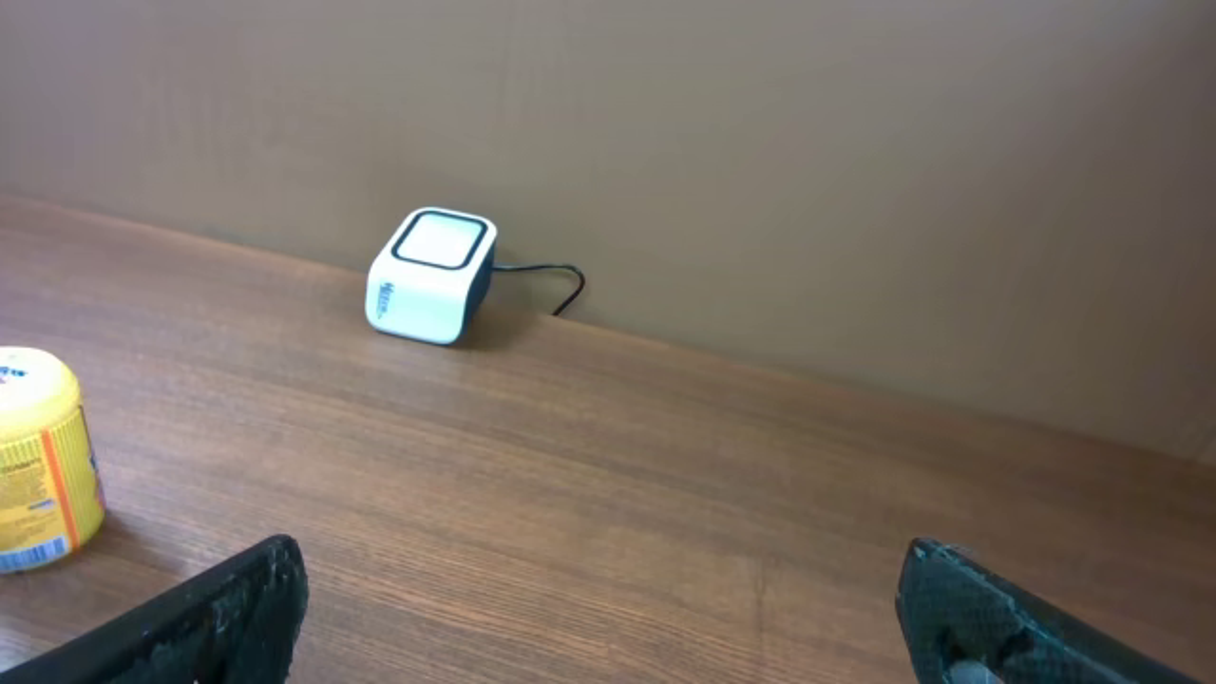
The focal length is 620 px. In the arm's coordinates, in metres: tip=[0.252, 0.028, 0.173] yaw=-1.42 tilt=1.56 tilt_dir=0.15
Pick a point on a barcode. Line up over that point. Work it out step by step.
Barcode: pixel (40, 553)
Going straight down, the gripper lands: below the image
Offset right in the image ≈ -0.229 m
Offset up in the image ≈ 0.138 m
Image right, in the arm's axes = (cos(yaw), sin(yaw)) = (cos(-1.42), sin(-1.42)) = (0.150, -0.989)
Image up, in the arm's axes = (-sin(yaw), cos(yaw)) = (0.989, 0.150)
Move = offset right × image right + offset up × image up = -0.229 × (0.150, -0.989) + 0.138 × (0.989, 0.150) = (0.102, 0.247) m
Goal = tip + move = (0.252, 0.028) + (0.102, 0.247) = (0.354, 0.275) m
Distance to move = √(0.102² + 0.247²) = 0.267 m
Lined up before moving (within 0.02 m)? 0.267 ≥ 0.02, so no
